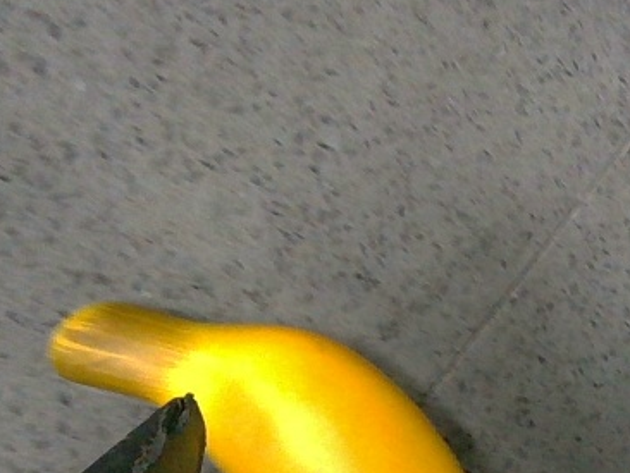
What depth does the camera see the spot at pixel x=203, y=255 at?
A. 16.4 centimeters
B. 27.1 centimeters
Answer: A.
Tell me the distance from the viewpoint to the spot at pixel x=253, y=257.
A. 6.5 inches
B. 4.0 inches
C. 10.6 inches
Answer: A.
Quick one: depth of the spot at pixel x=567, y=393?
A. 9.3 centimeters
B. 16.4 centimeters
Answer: B.
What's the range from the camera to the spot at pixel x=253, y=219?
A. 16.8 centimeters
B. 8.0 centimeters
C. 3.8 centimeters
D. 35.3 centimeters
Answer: A.
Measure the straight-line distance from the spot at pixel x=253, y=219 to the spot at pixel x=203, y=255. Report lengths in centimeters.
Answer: 1.5 centimeters
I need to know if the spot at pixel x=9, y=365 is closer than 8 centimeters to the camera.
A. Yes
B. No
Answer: B.
